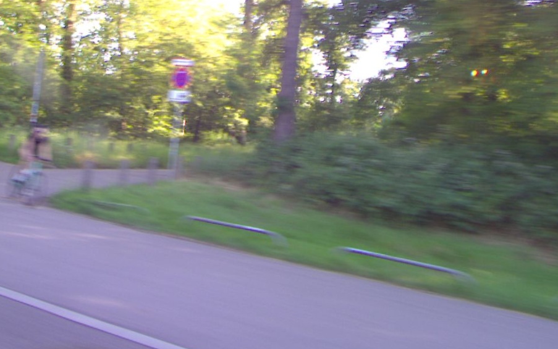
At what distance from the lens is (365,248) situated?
11858 millimetres

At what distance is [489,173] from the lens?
13712mm

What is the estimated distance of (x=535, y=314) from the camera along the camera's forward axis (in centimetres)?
867

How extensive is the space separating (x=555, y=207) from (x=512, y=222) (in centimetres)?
99

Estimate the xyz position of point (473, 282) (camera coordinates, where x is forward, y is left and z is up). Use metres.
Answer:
(9.39, -2.68, -1.46)

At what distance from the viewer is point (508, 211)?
46.4 feet

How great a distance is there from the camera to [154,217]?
11.4 m

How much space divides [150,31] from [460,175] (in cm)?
1964

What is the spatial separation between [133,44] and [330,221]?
69.1ft

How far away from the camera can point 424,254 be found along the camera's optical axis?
1225 centimetres

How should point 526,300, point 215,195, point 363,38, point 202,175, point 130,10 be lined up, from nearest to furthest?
point 526,300 < point 215,195 < point 202,175 < point 363,38 < point 130,10

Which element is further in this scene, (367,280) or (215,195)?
(215,195)

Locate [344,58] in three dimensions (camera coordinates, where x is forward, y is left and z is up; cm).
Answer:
(2099, -211, 373)

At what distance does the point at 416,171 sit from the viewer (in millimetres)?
14339

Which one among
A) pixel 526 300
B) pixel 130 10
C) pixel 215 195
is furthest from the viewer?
pixel 130 10

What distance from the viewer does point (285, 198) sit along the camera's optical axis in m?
15.1

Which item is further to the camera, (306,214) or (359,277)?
(306,214)

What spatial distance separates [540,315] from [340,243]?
4002 mm

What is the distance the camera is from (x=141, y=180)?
60.7 ft

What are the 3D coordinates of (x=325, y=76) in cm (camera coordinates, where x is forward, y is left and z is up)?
(2308, -165, 350)

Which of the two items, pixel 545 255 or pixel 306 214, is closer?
pixel 545 255

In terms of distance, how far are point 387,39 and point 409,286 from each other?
1751 centimetres

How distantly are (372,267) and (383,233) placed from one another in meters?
3.09
